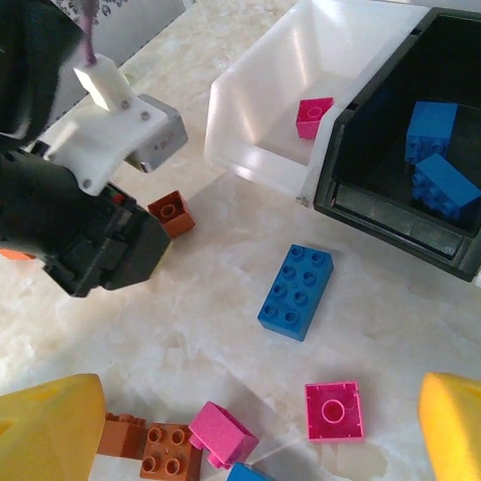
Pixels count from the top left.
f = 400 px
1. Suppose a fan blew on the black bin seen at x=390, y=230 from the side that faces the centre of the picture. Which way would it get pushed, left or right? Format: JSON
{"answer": "right"}
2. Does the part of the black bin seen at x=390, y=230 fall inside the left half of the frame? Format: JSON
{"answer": "no"}
